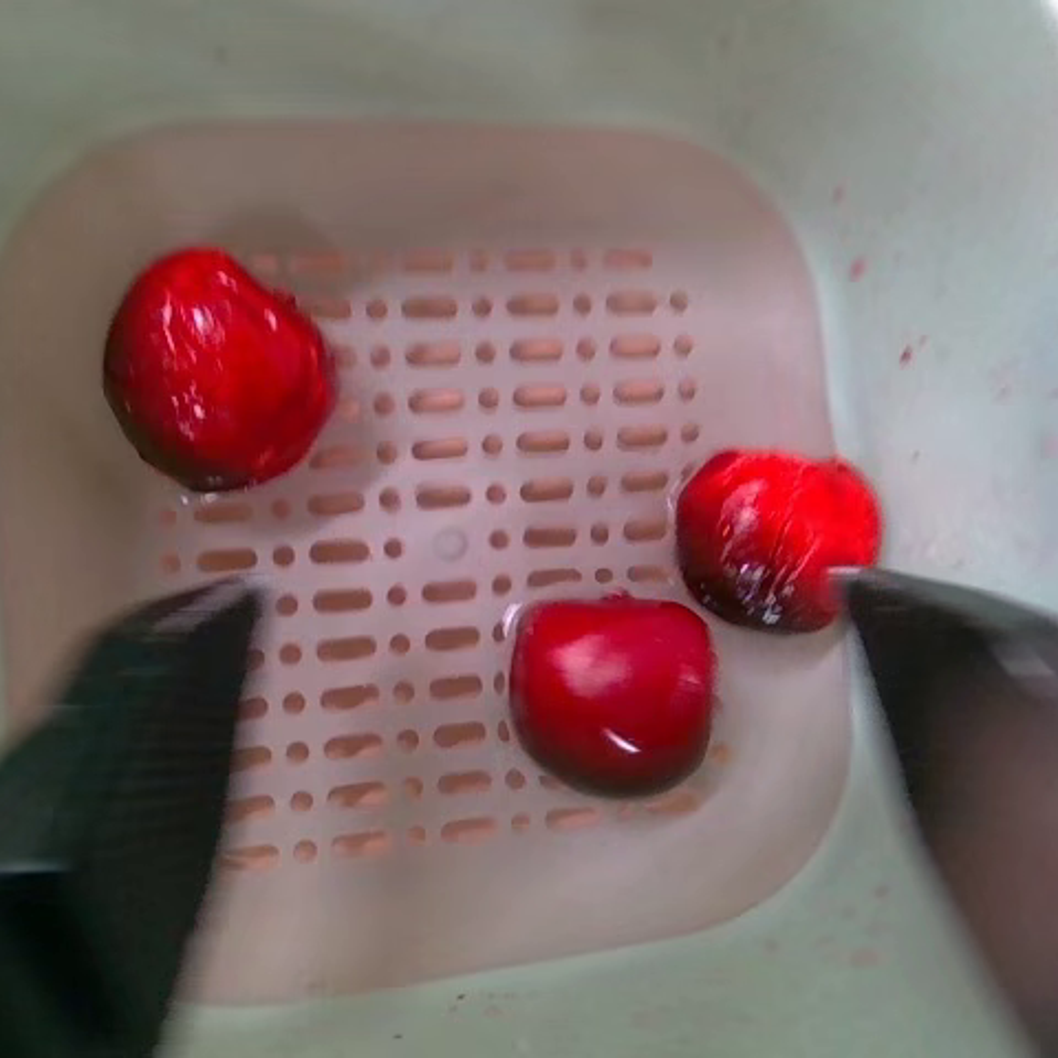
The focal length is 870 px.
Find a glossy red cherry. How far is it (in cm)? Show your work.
Position in the image: (219, 373)
Edges: (118, 310), (312, 444)
Apparent size = sqrt((312 - 118)^2 + (444 - 310)^2) = 236 px
Real size ≈ 3.2 cm
Distance = focal length * real size / apparent size = 870 * 3.2 / 236 = 11.8 cm
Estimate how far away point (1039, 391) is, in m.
0.108
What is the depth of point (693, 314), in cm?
14.7
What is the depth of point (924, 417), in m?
0.126
